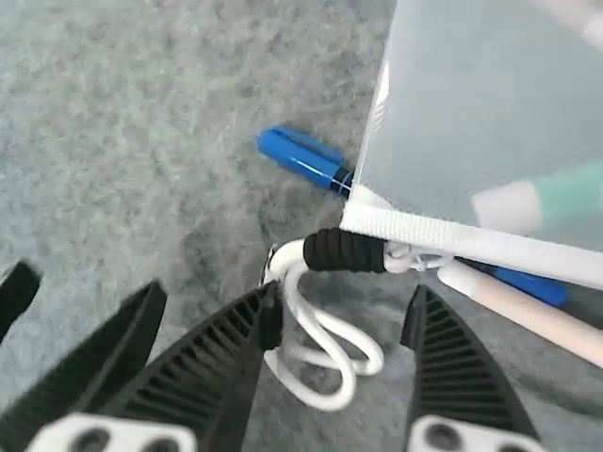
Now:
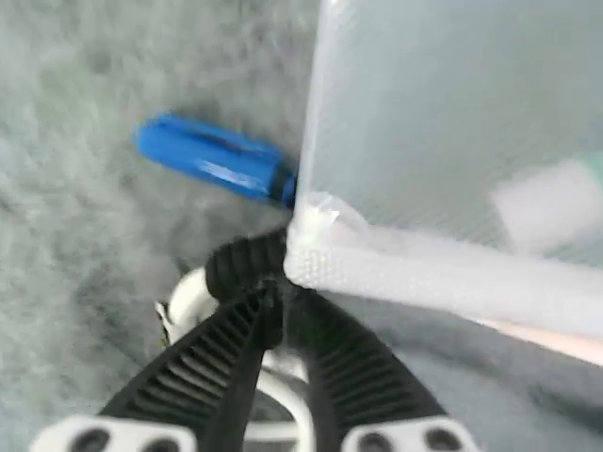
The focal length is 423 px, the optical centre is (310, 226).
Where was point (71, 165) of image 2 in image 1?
[209, 151]
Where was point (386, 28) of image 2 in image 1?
[425, 92]
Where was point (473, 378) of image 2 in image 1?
hidden
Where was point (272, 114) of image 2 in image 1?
[344, 135]
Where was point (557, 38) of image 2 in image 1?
[532, 108]
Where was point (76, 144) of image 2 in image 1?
[216, 139]
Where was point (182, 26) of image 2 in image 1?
[300, 77]
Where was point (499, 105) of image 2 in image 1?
[492, 146]
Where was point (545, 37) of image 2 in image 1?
[524, 107]
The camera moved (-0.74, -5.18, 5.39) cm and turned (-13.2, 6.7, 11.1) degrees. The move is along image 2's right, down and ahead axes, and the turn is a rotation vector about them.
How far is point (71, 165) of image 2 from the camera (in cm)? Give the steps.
Match in image 1: (209, 151)
Lens distortion: small
Without the rotation = (209, 151) rotated by (13.2, -6.7, -11.1) degrees = (122, 69)
Parallax in y = 69 − 165 = -96 px
Pixels from centre = 69 − 226 = -157 px
Depth = (focal length × move down − pixels from centre × move ahead) / parallax = (423 × (-5.18) − (-157) × 5.39) / (-96) = (-2191.14 − (-846.23)) / (-96) = -1344.91 / (-96) = 14.0 cm
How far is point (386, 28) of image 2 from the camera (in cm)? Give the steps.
Match in image 1: (425, 92)
Lens distortion: small
Without the rotation = (425, 92) rotated by (13.2, -6.7, -11.1) degrees = (343, -38)
Parallax in y = -38 − 28 = -66 px
Pixels from centre = -38 − 226 = -264 px
Depth = (focal length × move down − pixels from centre × move ahead) / parallax = (423 × (-5.18) − (-264) × 5.39) / (-66) = (-2191.14 − (-1422.96)) / (-66) = -768.18 / (-66) = 11.6 cm
